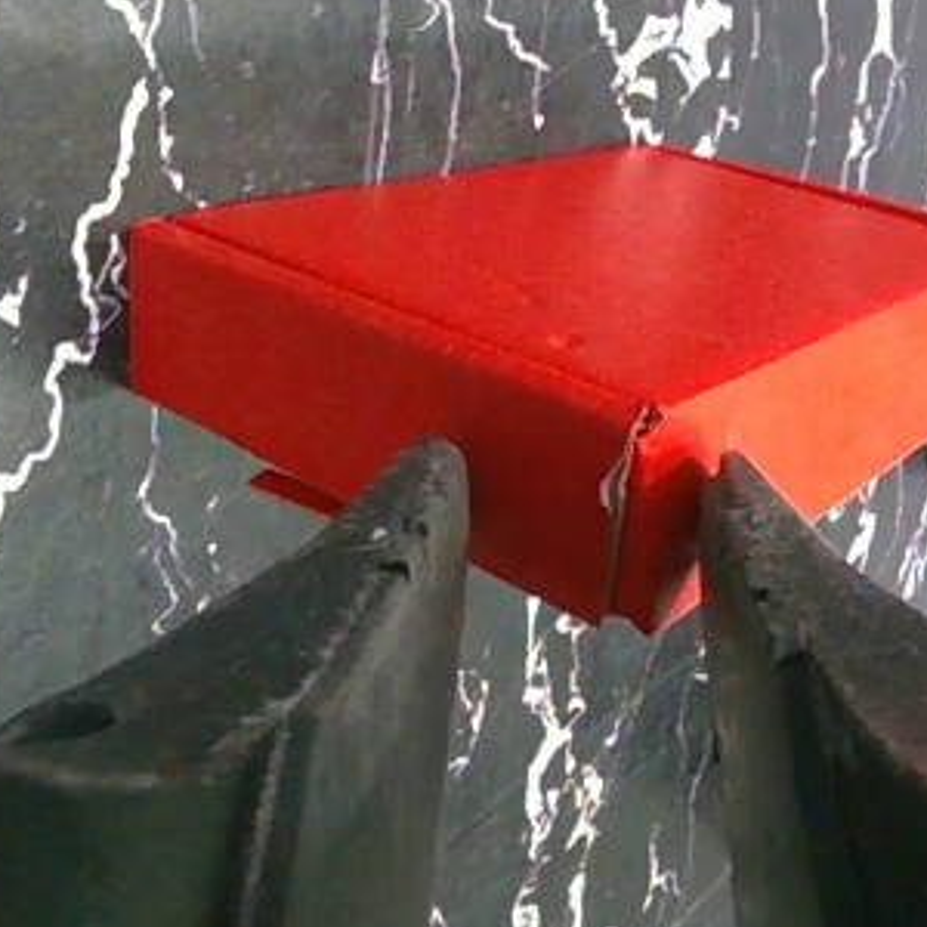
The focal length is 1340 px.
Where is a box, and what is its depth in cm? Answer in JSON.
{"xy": [607, 313], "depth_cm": 16.3}
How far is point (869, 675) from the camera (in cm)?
8.0
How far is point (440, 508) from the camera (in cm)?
11.8
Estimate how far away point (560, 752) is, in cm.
31.6
